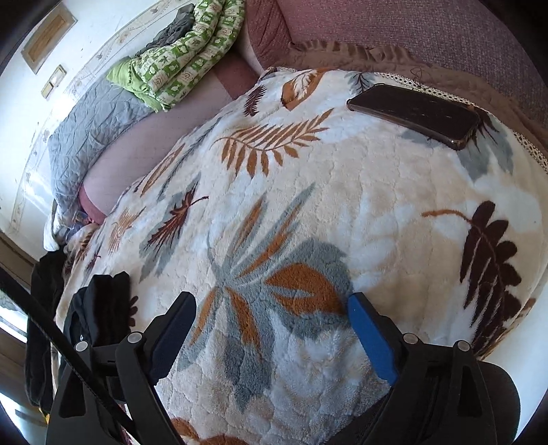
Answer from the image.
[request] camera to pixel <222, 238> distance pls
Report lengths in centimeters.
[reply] Approx. 18.7 centimeters
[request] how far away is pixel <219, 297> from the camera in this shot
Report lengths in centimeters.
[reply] Approx. 15.3 centimeters
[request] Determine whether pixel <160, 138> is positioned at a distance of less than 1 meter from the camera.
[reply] Yes
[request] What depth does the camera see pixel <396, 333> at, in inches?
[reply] Approx. 2.8 inches
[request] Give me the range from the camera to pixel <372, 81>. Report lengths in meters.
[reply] Approx. 0.217 meters
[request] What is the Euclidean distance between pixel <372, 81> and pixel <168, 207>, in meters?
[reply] Approx. 0.368 meters
